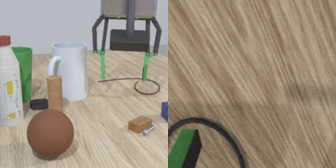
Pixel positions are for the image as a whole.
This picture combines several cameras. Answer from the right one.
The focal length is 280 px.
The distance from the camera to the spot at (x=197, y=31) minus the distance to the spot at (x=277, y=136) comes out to -3.8 cm.
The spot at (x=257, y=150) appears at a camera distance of 18.7 cm.
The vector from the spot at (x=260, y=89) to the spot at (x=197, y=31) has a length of 4.6 cm.
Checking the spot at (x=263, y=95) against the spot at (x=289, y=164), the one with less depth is the spot at (x=263, y=95).
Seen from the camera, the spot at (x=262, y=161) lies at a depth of 19.3 cm.
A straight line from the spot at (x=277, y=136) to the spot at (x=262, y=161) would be 2.6 cm long.
